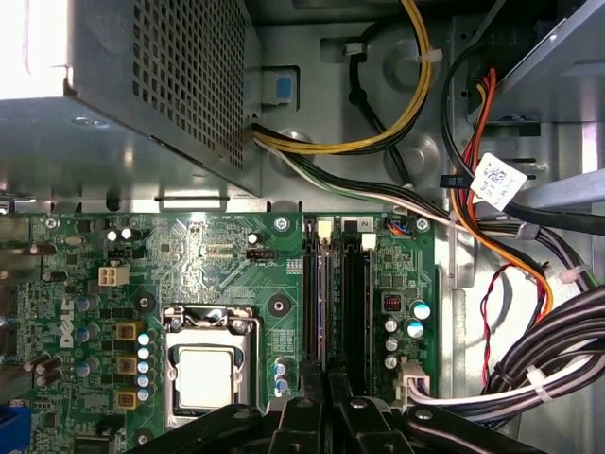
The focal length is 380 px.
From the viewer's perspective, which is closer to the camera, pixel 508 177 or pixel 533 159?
pixel 508 177

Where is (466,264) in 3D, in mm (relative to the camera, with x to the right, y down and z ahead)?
(87, 18, 196)

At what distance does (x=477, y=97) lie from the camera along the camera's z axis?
0.582 ft

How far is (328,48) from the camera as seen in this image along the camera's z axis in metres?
0.210

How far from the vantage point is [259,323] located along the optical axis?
19.7 centimetres

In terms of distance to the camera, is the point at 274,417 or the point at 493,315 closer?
the point at 274,417

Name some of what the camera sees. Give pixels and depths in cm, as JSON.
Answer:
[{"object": "CPU socket", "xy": [202, 375], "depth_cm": 19.5}, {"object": "motherboard", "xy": [218, 265], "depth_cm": 20.2}]

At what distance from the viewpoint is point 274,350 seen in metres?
0.197

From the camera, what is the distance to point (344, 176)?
0.661 feet

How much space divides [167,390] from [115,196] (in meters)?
0.107

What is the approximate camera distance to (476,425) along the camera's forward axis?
0.098 meters

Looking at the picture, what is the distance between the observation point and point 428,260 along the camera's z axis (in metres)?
0.192

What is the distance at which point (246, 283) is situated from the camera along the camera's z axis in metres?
0.200

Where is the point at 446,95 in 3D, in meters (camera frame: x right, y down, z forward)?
(0.053, -0.049, 0.135)

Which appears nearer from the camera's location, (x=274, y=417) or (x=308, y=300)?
(x=274, y=417)

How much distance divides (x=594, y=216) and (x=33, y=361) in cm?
26.6

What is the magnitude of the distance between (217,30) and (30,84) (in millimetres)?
91

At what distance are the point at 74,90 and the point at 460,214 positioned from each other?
15.4 centimetres
